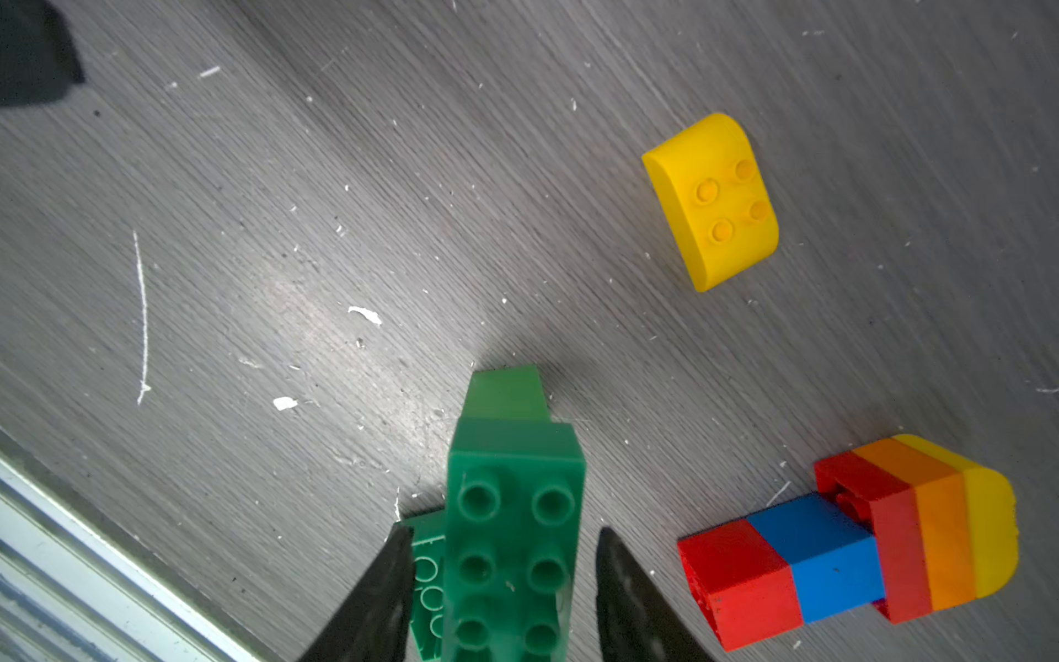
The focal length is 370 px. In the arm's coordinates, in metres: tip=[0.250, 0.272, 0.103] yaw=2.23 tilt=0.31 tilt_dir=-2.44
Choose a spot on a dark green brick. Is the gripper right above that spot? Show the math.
Dark green brick: at (515, 516)
Going straight down, the gripper lands at: (514, 545)
Error right in the image ≈ 0.000 m
Error up in the image ≈ 0.016 m
Image right, in the arm's axes = (cos(yaw), sin(yaw)) = (cos(2.23), sin(2.23)) = (-0.612, 0.790)
Image up, in the arm's axes = (-sin(yaw), cos(yaw)) = (-0.790, -0.612)
Move = error right * image right + error up * image up = 0.000 * (-0.612, 0.790) + 0.016 * (-0.790, -0.612) = (-0.013, -0.010) m
Target = tip + move = (0.250, 0.272) + (-0.013, -0.010) = (0.237, 0.262) m
Distance to move = sqrt((-0.013)^2 + (-0.010)^2) = 0.016 m
Lined up (within 0.02 m)? 0.016 < 0.02, so yes
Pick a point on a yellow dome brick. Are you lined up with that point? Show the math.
Yellow dome brick: at (710, 200)
Going straight down, the gripper lands at: (514, 545)
Error right in the image ≈ 0.073 m
Error up in the image ≈ 0.091 m
Image right, in the arm's axes = (cos(yaw), sin(yaw)) = (cos(2.23), sin(2.23)) = (-0.612, 0.790)
Image up, in the arm's axes = (-sin(yaw), cos(yaw)) = (-0.790, -0.612)
Move = error right * image right + error up * image up = 0.073 * (-0.612, 0.790) + 0.091 * (-0.790, -0.612) = (-0.117, 0.002) m
Target = tip + move = (0.250, 0.272) + (-0.117, 0.002) = (0.133, 0.274) m
Distance to move = sqrt((-0.117)^2 + 0.002^2) = 0.117 m
Lined up (within 0.02 m)? 0.117 >= 0.02, so no
